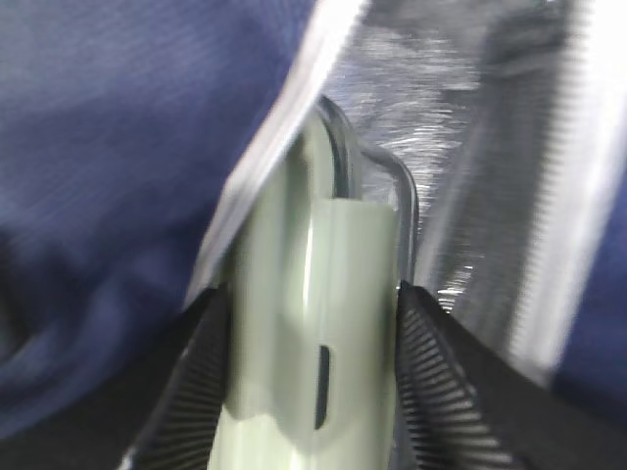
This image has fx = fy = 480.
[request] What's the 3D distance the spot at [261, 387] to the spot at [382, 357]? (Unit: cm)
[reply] 2.7 centimeters
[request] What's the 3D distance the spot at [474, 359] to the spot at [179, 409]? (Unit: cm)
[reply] 5.0 centimeters
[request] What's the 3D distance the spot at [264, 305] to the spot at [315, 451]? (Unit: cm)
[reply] 3.1 centimeters
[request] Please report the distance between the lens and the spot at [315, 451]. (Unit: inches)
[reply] 3.9 inches
